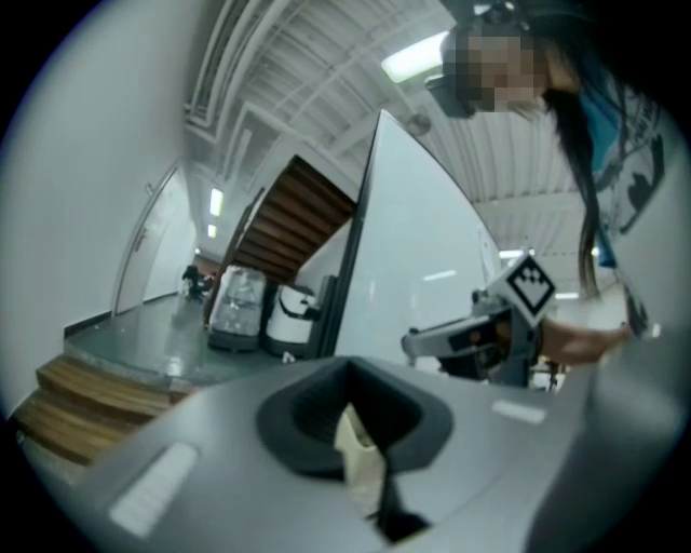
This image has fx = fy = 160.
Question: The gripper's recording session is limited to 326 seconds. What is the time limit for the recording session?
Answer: 326 seconds

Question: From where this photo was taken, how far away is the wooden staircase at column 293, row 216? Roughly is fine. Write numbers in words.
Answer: two hundred forty-four centimetres

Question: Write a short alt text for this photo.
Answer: Fisheye wrist-camera view of a gripper in a white indoor space, with a person, a white panel and stairs beyond.

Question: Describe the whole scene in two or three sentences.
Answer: A fisheye view shows an indoor space with white walls, a shiny green floor and a ceiling lined with pipes and lights. Brown wooden steps are at the lower left, and a dark brown flight of stairs rises behind a large white panel. A person with long dark hair leans in at the right near a handheld device, while the camera's own grey and black gripper fills the foreground.

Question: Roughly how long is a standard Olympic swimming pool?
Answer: 50 metres

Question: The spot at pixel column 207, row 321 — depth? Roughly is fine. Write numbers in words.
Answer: two hundred nine centimetres

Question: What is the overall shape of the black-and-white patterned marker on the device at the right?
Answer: A square turned like a diamond

